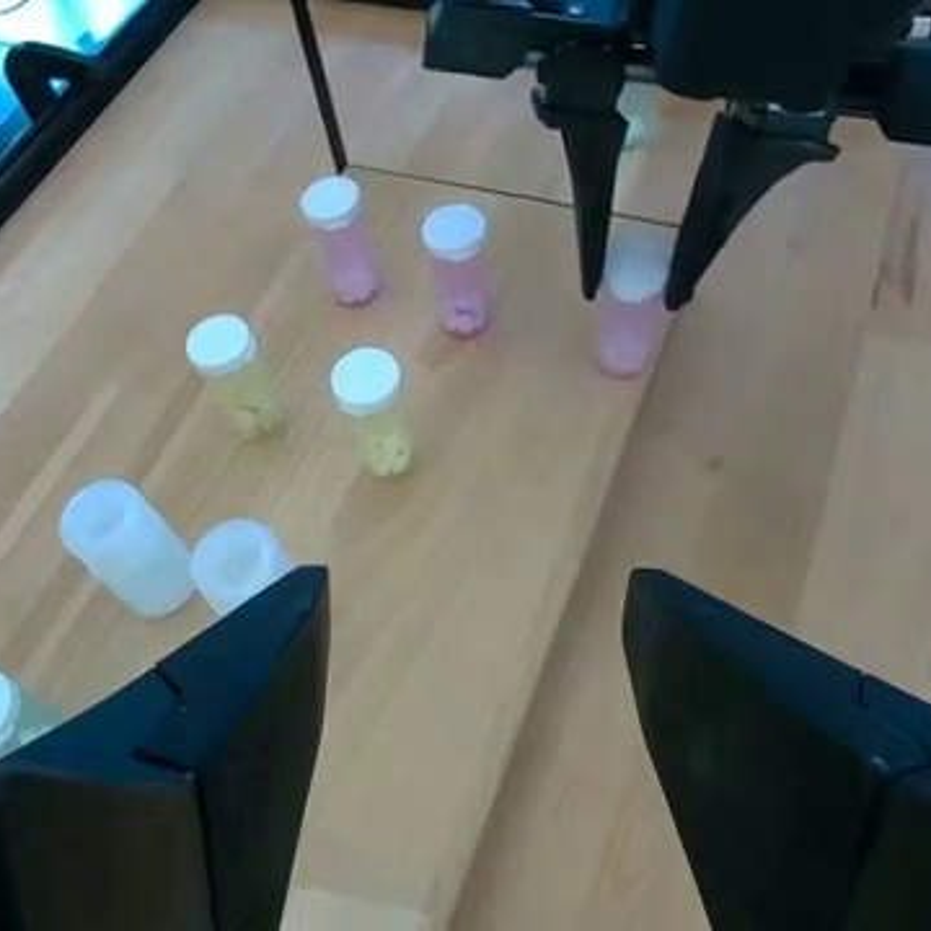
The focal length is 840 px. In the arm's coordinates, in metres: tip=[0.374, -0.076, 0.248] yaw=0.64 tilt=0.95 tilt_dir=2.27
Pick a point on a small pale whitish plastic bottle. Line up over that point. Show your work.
Small pale whitish plastic bottle: at (120, 539)
Spot straight below the gripper: (486, 893)
Error right in the picture ≈ -0.125 m
Error up in the picture ≈ 0.104 m
Picture right, in the arm's axes = (cos(yaw), sin(yaw)) = (cos(0.64), sin(0.64)) = (0.802, 0.597)
Picture up, in the arm's axes = (-sin(yaw), cos(yaw)) = (-0.597, 0.802)
Move = error right * picture right + error up * picture up = -0.125 * (0.802, 0.597) + 0.104 * (-0.597, 0.802) = (-0.162, 0.009) m
New position = tip + move = (0.374, -0.076) + (-0.162, 0.009) = (0.212, -0.067) m
Distance to move = sqrt((-0.162)^2 + 0.009^2) = 0.162 m
Lined up already (within 0.02 m)? 0.162 >= 0.02, so no
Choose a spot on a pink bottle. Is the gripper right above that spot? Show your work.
Pink bottle: at (332, 210)
Spot straight below the gripper: (486, 893)
Error right in the picture ≈ -0.052 m
Error up in the picture ≈ 0.255 m
Picture right, in the arm's axes = (cos(yaw), sin(yaw)) = (cos(0.64), sin(0.64)) = (0.802, 0.597)
Picture up, in the arm's axes = (-sin(yaw), cos(yaw)) = (-0.597, 0.802)
Move = error right * picture right + error up * picture up = -0.052 * (0.802, 0.597) + 0.255 * (-0.597, 0.802) = (-0.194, 0.173) m
New position = tip + move = (0.374, -0.076) + (-0.194, 0.173) = (0.180, 0.097) m
Distance to move = sqrt((-0.194)^2 + 0.173^2) = 0.260 m
Lined up (within 0.02 m)? 0.260 >= 0.02, so no
